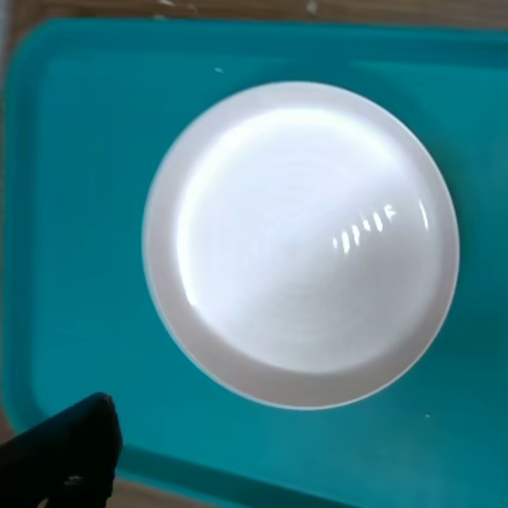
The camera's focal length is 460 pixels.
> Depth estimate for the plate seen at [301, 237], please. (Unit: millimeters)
278 mm
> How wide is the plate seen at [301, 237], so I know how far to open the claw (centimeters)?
19.2 cm
